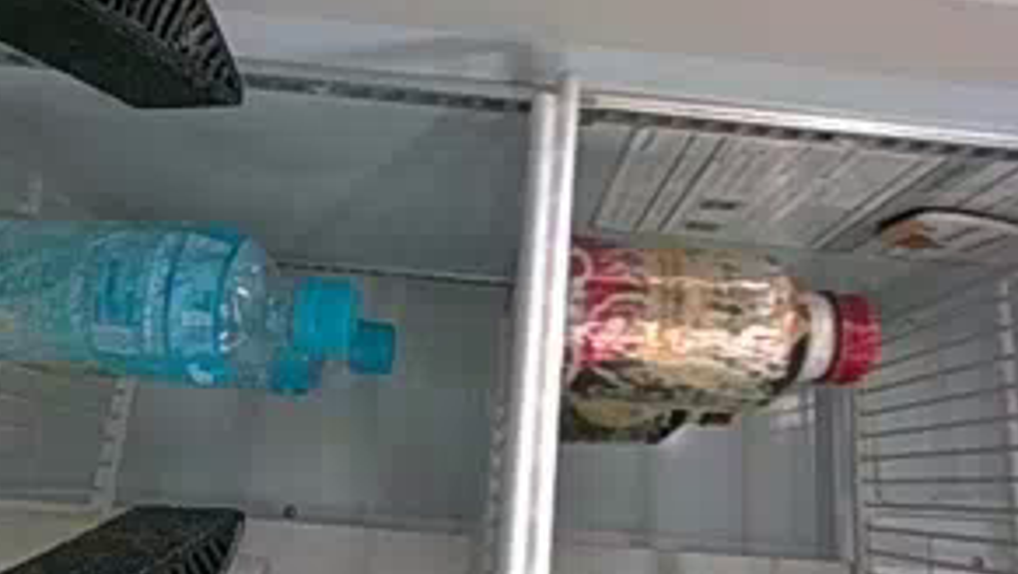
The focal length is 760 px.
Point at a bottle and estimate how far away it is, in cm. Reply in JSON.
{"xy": [162, 302], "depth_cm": 28.6}
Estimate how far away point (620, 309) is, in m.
0.275
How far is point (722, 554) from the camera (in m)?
0.564
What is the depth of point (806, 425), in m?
0.610
